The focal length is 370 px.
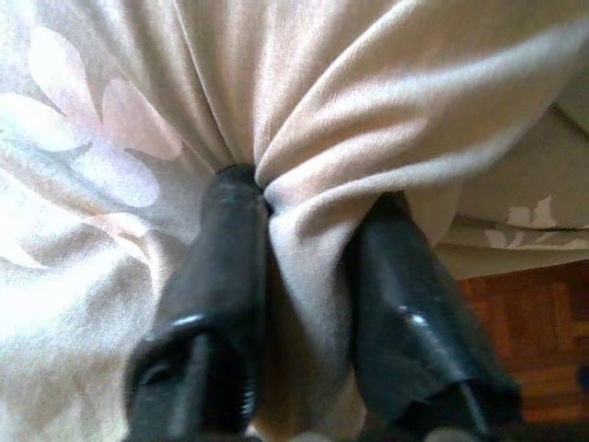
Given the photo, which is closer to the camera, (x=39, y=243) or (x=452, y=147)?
(x=452, y=147)

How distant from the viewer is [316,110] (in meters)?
0.064

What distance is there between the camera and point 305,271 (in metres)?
0.062

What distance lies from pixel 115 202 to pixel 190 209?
0.018 metres

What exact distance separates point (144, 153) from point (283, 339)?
57 millimetres

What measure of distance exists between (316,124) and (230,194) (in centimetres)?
2.1

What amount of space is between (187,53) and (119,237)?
0.047 metres

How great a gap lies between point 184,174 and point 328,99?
0.145 feet

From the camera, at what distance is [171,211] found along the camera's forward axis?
0.297 feet

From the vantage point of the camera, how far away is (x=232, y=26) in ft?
0.226

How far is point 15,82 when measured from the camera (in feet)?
0.287

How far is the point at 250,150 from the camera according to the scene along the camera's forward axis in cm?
8.1

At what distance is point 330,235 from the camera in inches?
2.46

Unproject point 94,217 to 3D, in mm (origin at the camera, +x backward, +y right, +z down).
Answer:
(-90, -48, 0)

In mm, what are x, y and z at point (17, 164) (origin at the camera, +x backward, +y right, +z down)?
(-88, -66, -13)

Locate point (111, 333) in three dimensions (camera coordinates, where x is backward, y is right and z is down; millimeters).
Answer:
(-90, -44, 28)

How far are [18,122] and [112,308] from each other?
0.050 meters

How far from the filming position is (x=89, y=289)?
0.091 m

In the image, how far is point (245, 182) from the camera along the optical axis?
3.02 inches

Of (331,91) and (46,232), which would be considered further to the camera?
(46,232)
